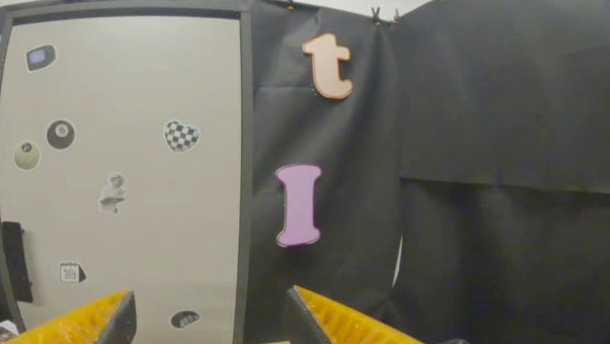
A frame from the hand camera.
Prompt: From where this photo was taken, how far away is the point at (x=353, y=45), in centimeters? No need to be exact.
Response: Close to 82 centimeters.

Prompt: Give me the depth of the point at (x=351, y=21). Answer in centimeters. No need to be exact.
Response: It's roughly 82 centimeters from the lens.

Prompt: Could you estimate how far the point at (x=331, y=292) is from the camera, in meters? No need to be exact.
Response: Approximately 0.88 meters.

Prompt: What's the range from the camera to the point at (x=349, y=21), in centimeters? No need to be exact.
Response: It's 82 centimeters away.

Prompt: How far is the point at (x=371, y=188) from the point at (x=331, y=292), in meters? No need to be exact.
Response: I get 0.36 meters.

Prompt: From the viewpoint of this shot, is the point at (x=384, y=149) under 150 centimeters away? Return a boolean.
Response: true

